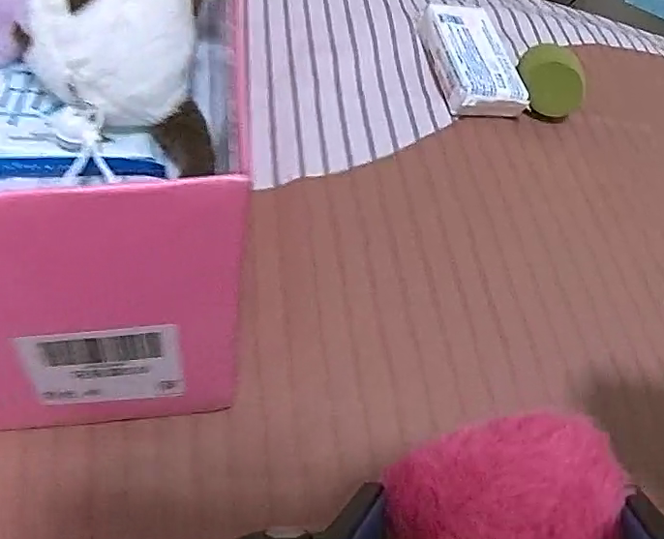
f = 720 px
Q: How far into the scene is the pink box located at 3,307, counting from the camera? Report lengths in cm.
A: 18.5
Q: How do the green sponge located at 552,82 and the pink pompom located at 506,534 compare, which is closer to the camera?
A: pink pompom
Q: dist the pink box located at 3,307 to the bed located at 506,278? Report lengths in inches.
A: 8.4
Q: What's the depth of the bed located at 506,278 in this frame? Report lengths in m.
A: 0.316
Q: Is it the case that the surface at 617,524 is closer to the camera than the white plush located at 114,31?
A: Yep.
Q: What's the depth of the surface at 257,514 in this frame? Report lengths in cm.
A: 23.1
